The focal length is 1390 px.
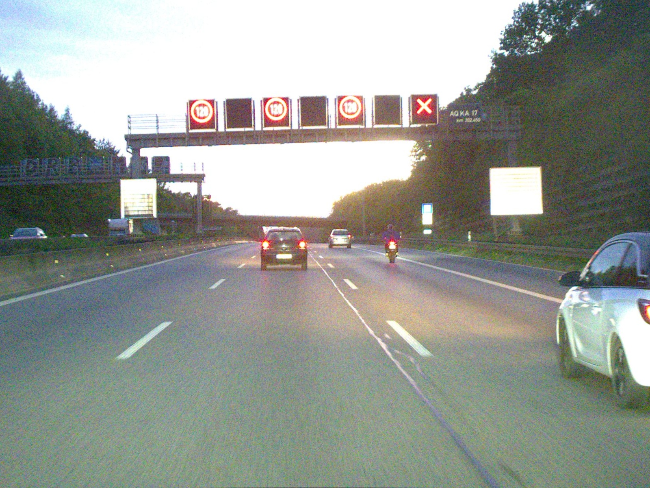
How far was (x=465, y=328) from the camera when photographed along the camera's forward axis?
20.9 m

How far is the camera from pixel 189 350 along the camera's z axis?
16977mm

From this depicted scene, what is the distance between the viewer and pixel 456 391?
42.4ft

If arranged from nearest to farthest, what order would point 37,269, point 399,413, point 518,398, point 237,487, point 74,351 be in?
1. point 237,487
2. point 399,413
3. point 518,398
4. point 74,351
5. point 37,269

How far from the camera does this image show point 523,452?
373 inches

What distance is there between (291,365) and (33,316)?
360 inches

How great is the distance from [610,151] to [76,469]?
58843 mm

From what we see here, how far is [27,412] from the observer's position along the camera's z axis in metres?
11.3

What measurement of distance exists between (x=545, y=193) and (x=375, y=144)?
9.04 metres

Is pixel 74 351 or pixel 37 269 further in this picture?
pixel 37 269

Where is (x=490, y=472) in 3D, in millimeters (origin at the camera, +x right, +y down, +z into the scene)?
(1034, 1417, 8730)

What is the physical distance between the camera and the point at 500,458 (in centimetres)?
923

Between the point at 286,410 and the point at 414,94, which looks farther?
the point at 414,94

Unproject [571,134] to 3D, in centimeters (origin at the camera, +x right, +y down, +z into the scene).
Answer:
(1352, -596, 7652)

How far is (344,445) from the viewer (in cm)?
971

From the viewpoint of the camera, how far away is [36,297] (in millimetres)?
29090

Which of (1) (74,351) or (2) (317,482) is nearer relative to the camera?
(2) (317,482)

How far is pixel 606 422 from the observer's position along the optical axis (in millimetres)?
10963

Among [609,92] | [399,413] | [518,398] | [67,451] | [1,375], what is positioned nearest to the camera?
[67,451]

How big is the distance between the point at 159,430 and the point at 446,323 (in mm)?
11913

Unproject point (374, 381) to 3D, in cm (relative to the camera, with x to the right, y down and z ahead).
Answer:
(49, 134, 1371)

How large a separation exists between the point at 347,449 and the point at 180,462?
1307 millimetres

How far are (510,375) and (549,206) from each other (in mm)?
57906
